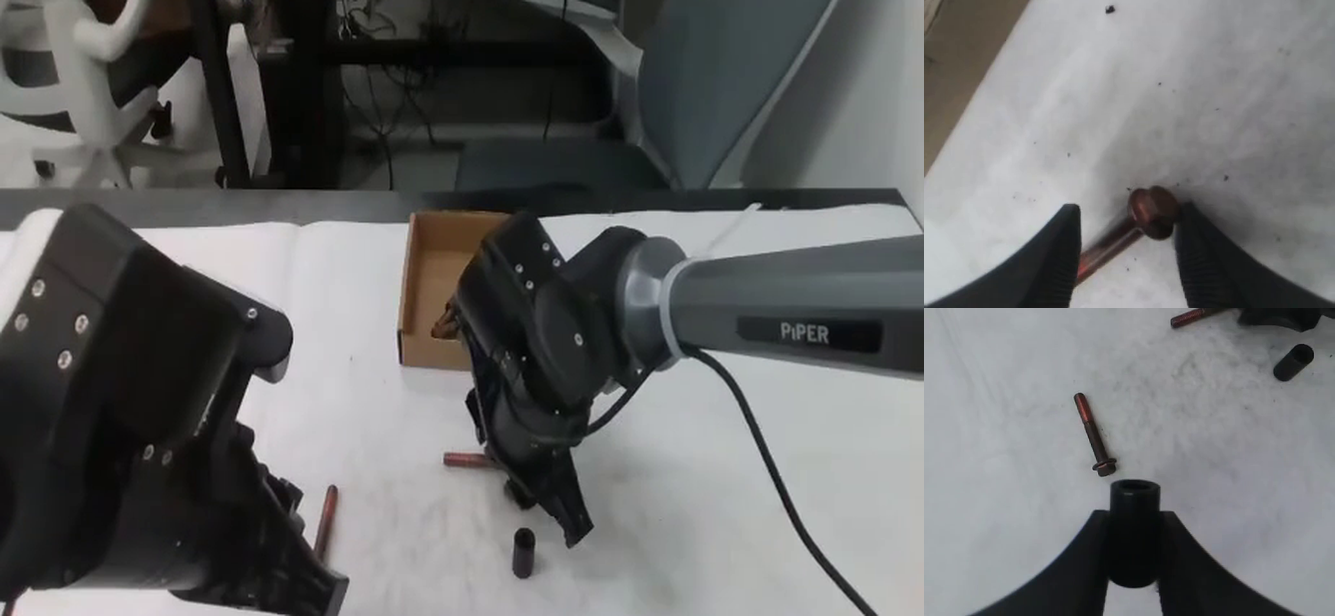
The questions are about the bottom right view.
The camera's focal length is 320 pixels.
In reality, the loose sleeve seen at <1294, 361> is 17 mm wide.
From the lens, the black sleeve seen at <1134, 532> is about 103 mm away.
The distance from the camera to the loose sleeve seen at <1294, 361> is 253 mm.
